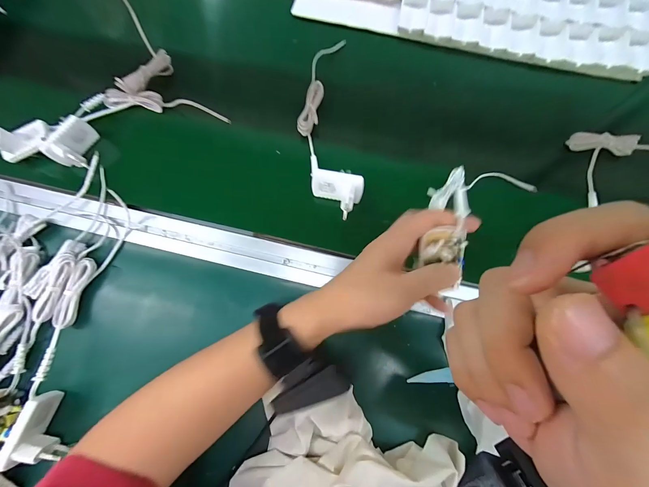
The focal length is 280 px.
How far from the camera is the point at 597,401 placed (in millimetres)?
73

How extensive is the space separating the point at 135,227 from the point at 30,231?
116 millimetres

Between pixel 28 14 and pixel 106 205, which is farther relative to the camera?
pixel 28 14

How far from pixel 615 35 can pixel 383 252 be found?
1.655 ft

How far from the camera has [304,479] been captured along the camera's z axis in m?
0.240

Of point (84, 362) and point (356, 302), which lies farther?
point (84, 362)

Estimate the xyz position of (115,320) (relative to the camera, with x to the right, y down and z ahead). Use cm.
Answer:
(-23.7, 8.8, 31.2)

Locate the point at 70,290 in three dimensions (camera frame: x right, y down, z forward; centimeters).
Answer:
(-28.5, 5.3, 30.8)

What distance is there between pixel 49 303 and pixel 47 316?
1.3 centimetres

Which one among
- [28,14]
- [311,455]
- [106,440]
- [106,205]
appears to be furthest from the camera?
[28,14]

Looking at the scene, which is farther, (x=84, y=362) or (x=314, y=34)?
(x=314, y=34)

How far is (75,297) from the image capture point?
0.309 metres

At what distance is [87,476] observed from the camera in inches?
7.48

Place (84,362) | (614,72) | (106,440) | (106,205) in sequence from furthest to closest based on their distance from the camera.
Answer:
(614,72)
(106,205)
(84,362)
(106,440)

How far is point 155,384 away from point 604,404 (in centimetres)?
27.4

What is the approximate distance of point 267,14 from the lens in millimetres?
433

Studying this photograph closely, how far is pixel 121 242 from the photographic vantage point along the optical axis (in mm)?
334

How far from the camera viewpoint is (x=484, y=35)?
1.337ft

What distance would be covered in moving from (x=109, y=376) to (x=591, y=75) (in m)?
0.747

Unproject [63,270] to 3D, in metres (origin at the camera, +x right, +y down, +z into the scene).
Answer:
(-0.285, 0.029, 0.300)

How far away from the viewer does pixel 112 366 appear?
0.311 meters

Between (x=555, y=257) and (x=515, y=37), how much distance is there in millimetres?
492

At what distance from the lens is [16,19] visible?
0.543 meters
